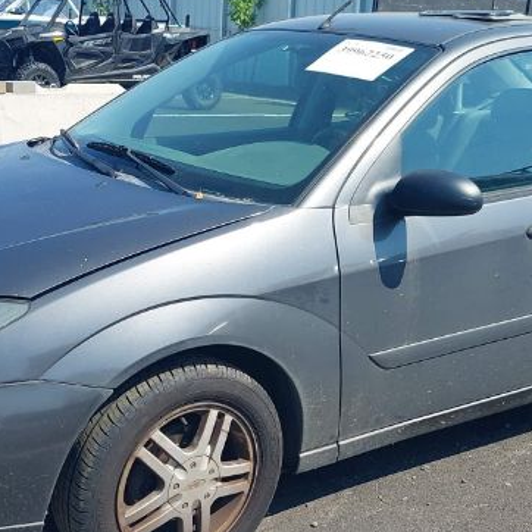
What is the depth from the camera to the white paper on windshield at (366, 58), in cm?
383.0
